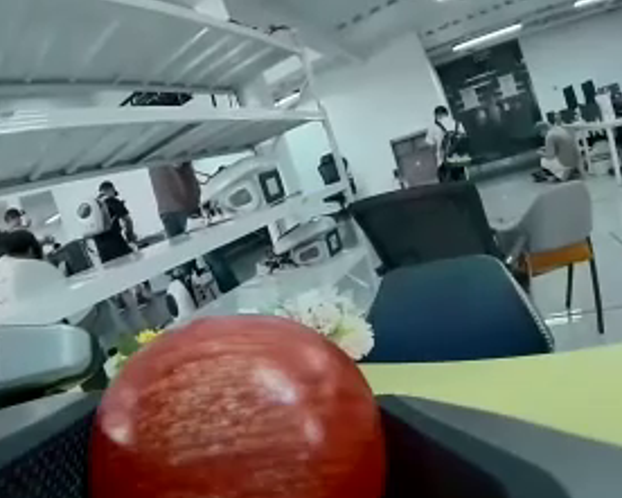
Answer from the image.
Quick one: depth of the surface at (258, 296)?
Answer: About 170.8 centimeters.
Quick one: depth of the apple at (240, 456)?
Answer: About 6.1 centimeters.
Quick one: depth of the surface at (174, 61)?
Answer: About 145.1 centimeters.
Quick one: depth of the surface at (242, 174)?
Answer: About 149.0 centimeters.
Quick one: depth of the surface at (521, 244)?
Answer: About 128.8 centimeters.
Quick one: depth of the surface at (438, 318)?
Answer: About 76.5 centimeters.
